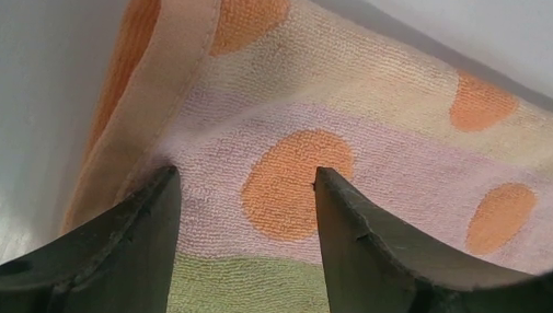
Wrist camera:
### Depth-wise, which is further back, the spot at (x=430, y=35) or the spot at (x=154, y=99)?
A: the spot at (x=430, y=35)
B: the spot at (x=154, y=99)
A

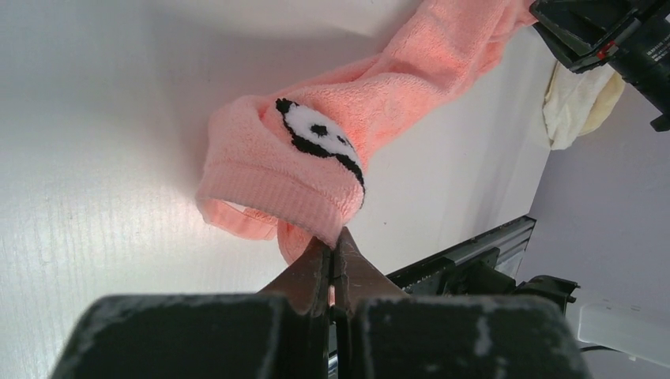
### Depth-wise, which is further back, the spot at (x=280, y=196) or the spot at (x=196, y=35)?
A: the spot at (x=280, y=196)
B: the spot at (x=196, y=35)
B

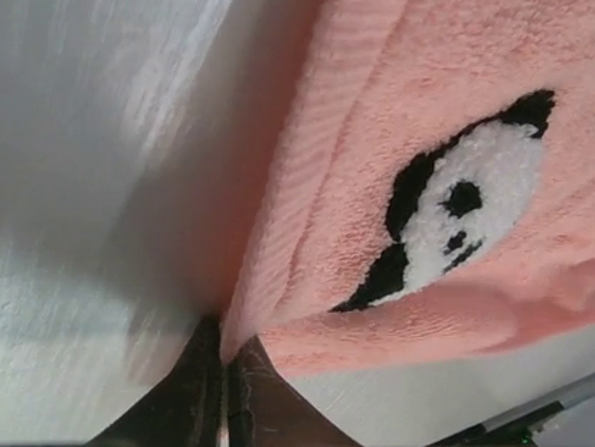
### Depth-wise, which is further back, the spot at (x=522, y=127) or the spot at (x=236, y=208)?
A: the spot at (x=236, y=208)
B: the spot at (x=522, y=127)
B

